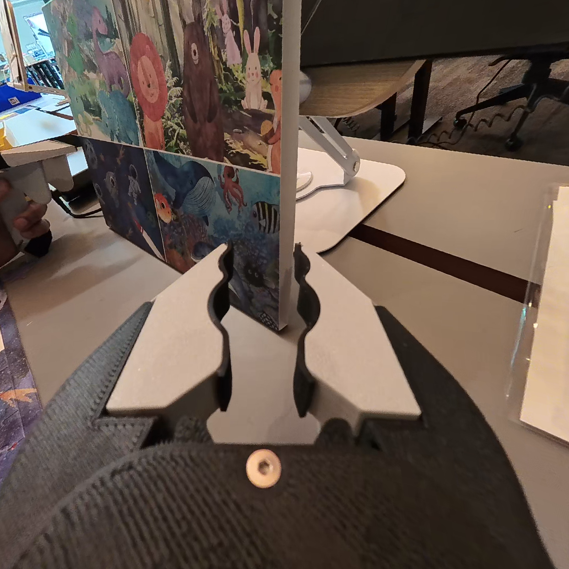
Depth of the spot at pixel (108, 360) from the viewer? Looks like 7.2 centimeters.
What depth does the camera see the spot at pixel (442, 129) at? Looks like 179.1 centimeters.
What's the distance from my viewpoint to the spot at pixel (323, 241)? Depth: 26.3 centimeters.
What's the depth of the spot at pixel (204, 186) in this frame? About 19.3 centimeters.
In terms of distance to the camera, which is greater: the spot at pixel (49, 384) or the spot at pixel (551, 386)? the spot at pixel (49, 384)
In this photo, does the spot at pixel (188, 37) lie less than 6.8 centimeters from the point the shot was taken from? Nope
